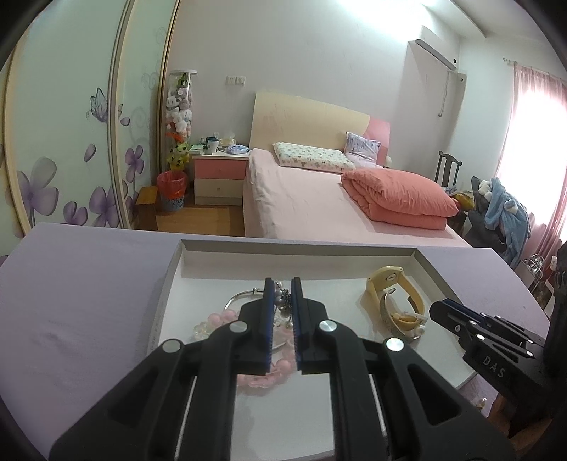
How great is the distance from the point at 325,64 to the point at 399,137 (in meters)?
1.213

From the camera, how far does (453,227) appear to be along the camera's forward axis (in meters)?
1.971

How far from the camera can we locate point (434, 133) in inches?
85.57

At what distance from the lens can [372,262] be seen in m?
0.276

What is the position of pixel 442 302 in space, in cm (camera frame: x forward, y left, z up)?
(14.3, -13.7, -6.1)

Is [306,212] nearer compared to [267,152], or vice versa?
[306,212]

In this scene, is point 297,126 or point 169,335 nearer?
point 169,335

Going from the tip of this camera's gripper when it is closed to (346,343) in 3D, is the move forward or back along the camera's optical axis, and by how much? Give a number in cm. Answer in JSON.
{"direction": "back", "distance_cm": 6.6}

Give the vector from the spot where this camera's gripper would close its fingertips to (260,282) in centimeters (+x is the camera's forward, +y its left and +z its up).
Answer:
(10.0, 2.4, -2.0)

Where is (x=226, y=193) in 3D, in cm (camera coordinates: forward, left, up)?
(182.1, 48.1, 32.5)

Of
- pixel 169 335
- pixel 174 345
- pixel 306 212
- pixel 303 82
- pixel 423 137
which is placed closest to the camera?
pixel 174 345

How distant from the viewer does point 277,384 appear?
0.139m

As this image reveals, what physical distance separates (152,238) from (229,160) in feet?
5.066

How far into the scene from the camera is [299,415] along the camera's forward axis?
0.119 meters

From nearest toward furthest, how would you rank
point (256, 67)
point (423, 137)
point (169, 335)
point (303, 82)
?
point (169, 335)
point (256, 67)
point (303, 82)
point (423, 137)

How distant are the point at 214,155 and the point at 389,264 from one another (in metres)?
1.671

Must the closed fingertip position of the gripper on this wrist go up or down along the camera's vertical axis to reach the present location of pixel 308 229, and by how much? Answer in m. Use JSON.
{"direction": "up", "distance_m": 0.045}

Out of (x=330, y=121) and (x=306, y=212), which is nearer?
(x=306, y=212)

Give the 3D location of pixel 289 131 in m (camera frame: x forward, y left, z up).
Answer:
(1.886, -0.064, 0.938)

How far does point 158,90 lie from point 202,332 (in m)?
2.094

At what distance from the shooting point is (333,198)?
128.4 centimetres

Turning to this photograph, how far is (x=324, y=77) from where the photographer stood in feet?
5.560

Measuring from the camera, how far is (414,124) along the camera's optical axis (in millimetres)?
2076

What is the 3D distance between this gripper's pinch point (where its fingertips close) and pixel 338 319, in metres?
0.106

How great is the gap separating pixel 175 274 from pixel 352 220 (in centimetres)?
102.3

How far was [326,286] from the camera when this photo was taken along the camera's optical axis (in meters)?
0.242

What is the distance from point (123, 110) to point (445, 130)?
11.702 feet
